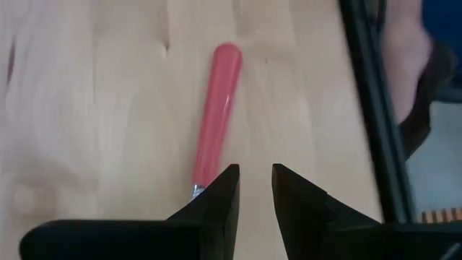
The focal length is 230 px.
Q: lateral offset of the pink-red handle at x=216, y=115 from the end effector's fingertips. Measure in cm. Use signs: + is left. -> 2.1
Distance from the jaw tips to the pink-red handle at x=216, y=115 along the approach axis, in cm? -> 5.2
